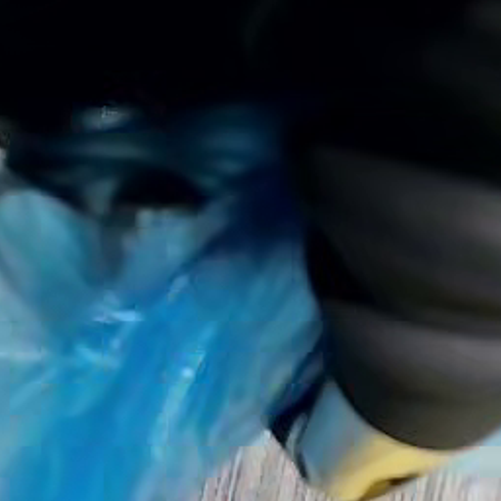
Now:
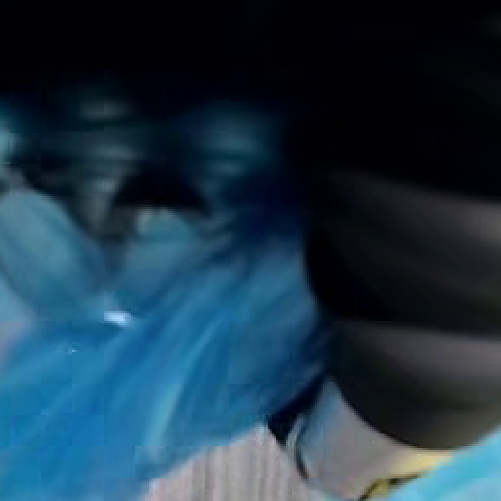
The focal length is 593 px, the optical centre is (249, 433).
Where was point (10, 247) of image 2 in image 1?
moved
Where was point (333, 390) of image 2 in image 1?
on the gripper
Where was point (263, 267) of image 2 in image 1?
moved
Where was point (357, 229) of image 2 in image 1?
on the gripper
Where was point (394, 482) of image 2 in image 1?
on the gripper
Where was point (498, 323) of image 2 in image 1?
on the gripper
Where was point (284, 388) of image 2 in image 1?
on the gripper
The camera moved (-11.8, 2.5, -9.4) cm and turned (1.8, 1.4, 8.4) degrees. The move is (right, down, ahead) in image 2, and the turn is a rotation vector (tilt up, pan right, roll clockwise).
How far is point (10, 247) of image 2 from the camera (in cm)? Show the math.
In image 1: it moved, so can't triangulate
Depth: about 8.2 cm
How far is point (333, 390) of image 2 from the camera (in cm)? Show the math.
In image 1: it moves with the camera, so can't triangulate
Depth: about 8.1 cm
